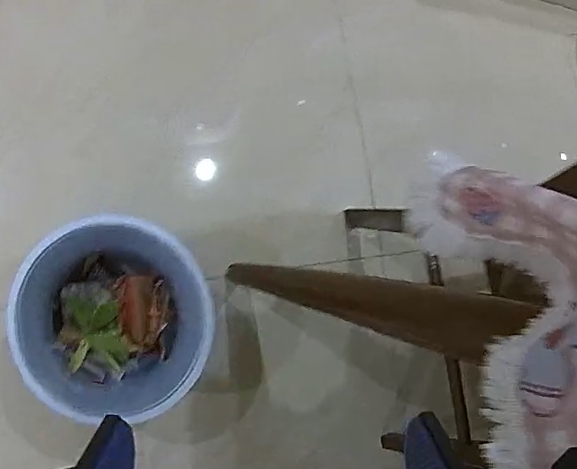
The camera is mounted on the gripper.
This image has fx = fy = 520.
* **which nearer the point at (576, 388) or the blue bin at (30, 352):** the point at (576, 388)
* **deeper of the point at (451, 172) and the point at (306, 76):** the point at (306, 76)
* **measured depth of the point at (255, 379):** 830 mm
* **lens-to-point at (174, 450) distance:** 769 mm
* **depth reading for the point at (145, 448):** 755 mm
